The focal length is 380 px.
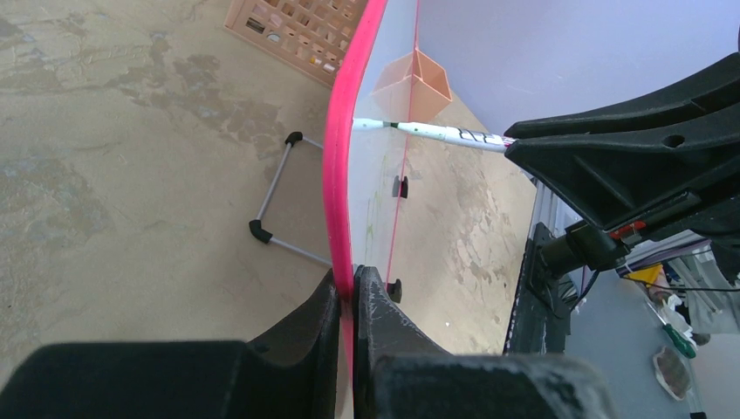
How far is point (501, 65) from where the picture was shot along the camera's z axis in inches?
32.25

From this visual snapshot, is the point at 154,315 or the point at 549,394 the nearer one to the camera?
the point at 549,394

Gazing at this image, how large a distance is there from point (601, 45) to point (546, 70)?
0.104m

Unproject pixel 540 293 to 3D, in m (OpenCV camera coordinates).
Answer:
(0.274, 0.133, 0.619)

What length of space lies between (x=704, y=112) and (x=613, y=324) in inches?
27.21

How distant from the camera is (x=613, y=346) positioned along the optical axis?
704 mm

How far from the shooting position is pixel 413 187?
558 millimetres

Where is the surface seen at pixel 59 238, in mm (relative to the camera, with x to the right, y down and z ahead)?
(-220, 18, 258)

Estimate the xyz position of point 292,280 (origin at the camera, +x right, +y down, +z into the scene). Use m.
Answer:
(-0.079, 0.064, 0.357)

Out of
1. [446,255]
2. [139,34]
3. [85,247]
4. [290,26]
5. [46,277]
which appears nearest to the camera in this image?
[46,277]

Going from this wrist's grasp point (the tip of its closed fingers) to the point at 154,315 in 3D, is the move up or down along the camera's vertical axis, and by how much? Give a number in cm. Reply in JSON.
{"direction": "down", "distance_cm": 5.0}

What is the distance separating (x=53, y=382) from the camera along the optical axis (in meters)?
0.032

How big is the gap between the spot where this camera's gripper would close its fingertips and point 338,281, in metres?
0.031

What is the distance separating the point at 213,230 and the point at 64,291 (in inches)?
4.42

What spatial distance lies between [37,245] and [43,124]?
0.102 m

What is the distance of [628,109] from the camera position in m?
0.214

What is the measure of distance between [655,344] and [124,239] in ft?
3.428

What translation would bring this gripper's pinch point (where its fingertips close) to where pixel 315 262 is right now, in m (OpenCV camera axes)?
(-0.054, 0.025, 0.235)

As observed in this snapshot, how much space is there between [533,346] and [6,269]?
22.71 inches

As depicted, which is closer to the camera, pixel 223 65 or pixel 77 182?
pixel 77 182

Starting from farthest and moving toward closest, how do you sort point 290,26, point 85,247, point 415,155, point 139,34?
point 415,155
point 290,26
point 139,34
point 85,247

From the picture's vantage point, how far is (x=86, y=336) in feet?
0.793

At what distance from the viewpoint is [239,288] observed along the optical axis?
32.1 centimetres

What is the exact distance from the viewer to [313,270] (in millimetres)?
378

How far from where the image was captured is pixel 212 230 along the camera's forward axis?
33.0 cm

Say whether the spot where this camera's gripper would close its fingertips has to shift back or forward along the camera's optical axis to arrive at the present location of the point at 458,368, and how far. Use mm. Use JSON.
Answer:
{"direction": "back", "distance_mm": 115}

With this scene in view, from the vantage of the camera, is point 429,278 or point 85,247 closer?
point 85,247
